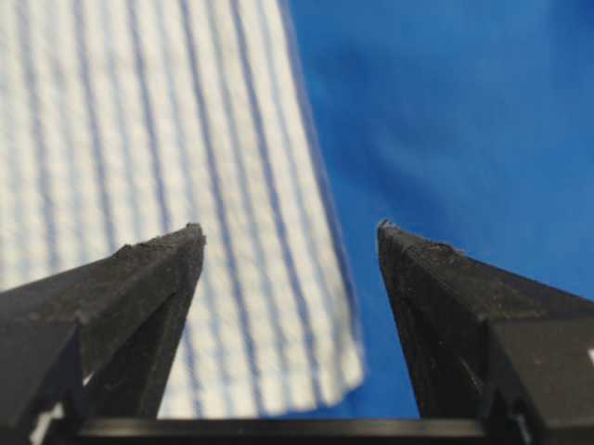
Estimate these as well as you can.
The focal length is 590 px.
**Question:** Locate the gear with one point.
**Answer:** I don't see the gear anywhere in the frame.

**Question:** Find the towel and give the pixel.
**Answer:** (139,138)

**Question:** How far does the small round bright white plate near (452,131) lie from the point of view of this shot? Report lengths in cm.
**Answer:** The camera can't see the small round bright white plate from here.

